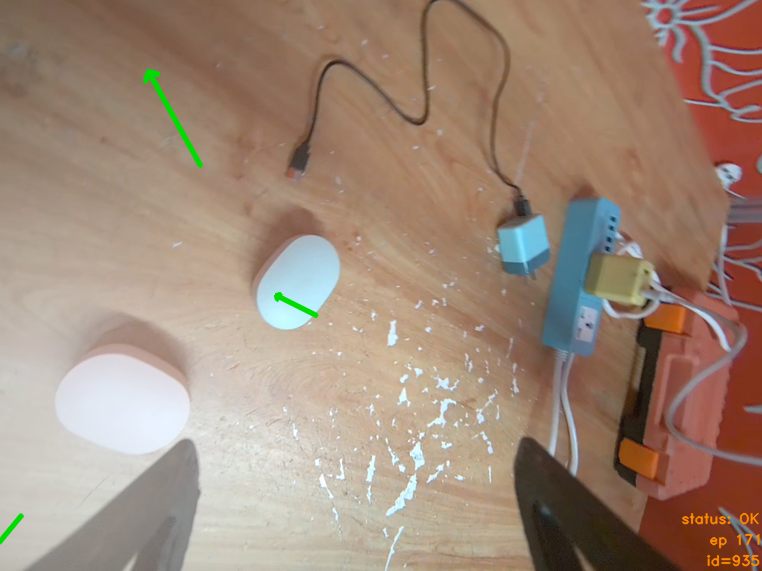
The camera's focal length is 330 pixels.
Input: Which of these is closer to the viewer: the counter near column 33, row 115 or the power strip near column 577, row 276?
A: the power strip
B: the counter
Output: B
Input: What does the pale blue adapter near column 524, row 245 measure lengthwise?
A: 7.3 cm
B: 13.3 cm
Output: A
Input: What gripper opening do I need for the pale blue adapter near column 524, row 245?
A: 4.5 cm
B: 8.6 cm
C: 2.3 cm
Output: A
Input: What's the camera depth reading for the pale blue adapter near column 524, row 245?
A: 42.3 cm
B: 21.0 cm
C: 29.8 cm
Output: C
